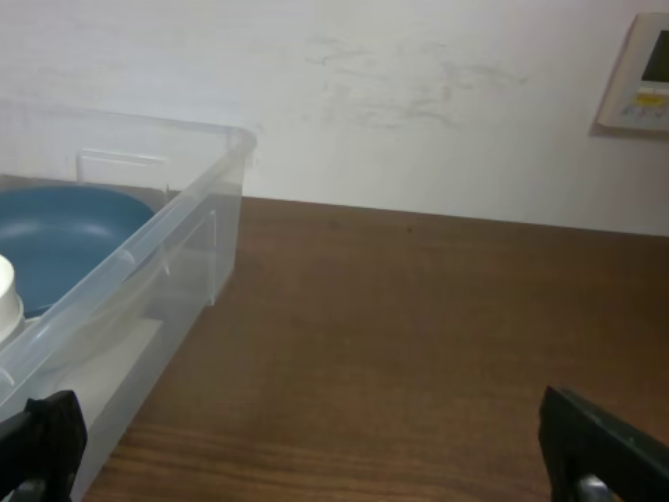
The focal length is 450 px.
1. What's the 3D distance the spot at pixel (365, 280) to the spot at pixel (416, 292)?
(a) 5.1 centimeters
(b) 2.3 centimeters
(a) 5.1 centimeters
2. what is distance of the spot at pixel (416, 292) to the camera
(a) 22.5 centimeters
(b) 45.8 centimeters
(b) 45.8 centimeters
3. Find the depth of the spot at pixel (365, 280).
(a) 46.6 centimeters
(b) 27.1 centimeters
(a) 46.6 centimeters
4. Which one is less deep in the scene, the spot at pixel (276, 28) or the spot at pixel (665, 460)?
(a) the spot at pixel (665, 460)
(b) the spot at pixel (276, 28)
(a) the spot at pixel (665, 460)
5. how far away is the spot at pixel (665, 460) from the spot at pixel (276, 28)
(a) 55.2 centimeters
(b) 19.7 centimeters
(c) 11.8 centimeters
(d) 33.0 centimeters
(a) 55.2 centimeters
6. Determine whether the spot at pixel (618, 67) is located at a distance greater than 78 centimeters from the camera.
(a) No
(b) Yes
(a) No
